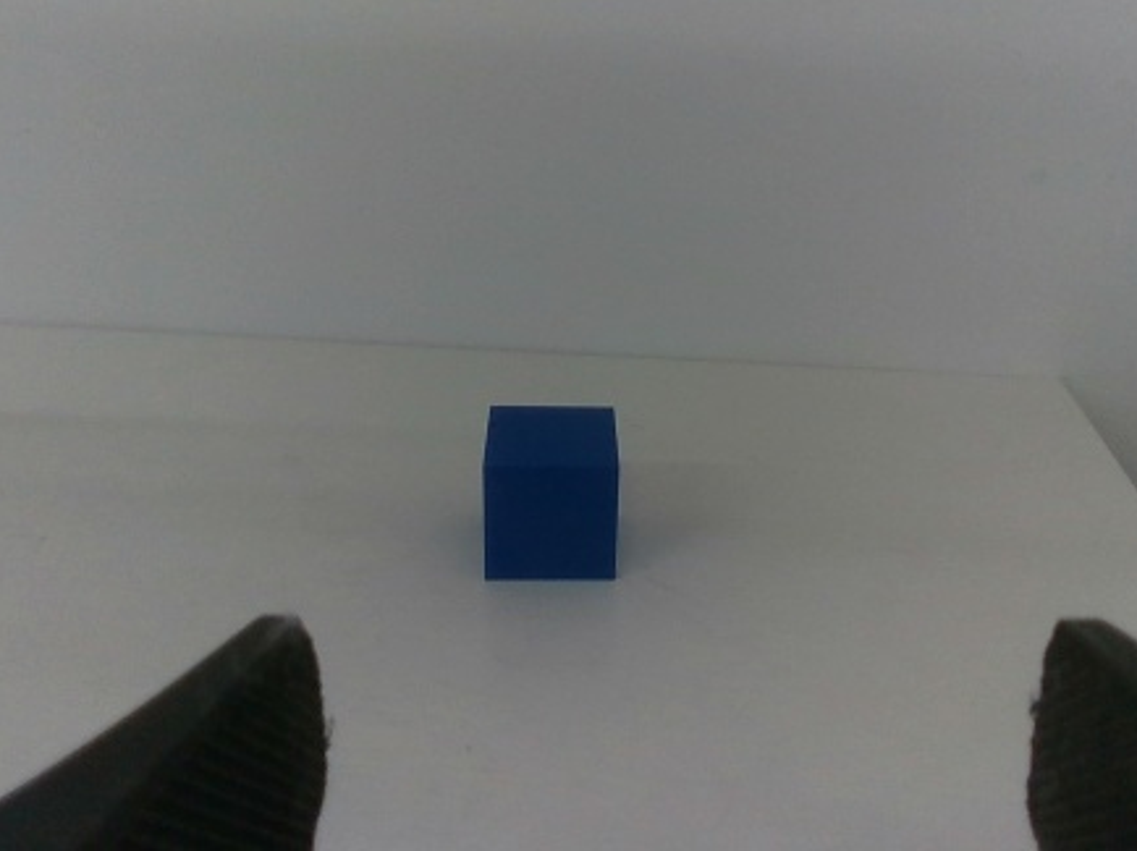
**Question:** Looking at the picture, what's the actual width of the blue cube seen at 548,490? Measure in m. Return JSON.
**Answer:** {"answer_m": 0.049}

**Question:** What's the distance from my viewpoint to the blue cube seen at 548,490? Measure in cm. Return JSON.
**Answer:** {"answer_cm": 43.5}

